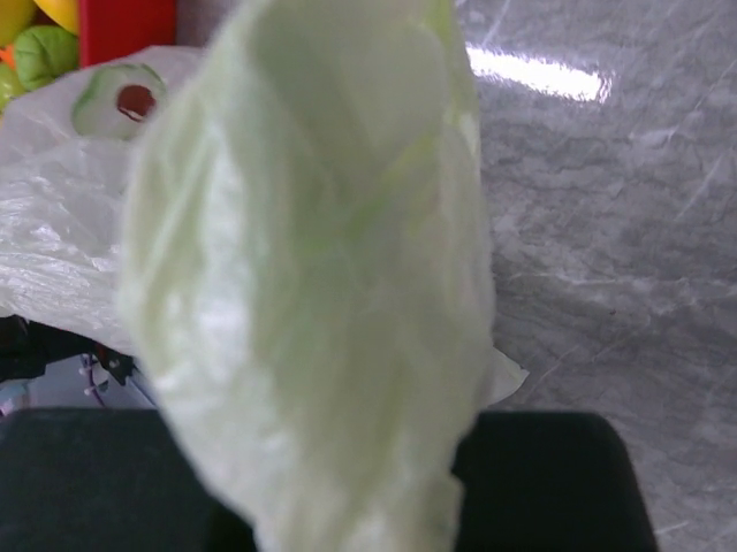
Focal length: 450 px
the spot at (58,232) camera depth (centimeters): 21.4
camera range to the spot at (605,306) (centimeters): 21.9
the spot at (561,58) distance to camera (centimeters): 20.9
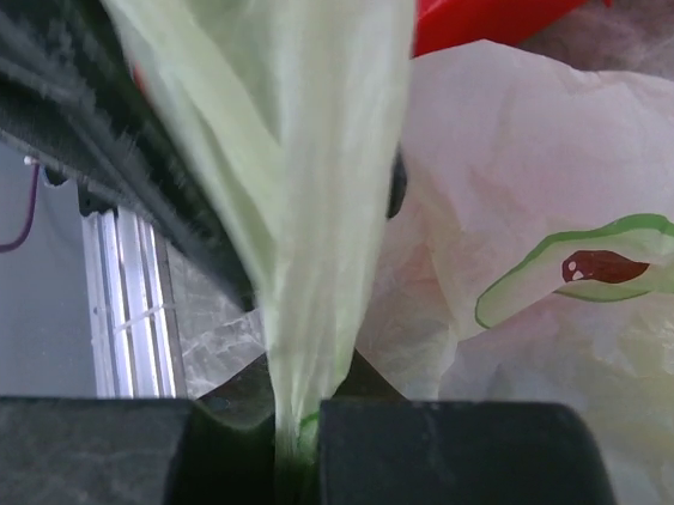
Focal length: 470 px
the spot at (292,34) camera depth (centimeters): 7.0
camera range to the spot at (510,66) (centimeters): 12.4
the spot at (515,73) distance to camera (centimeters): 12.4
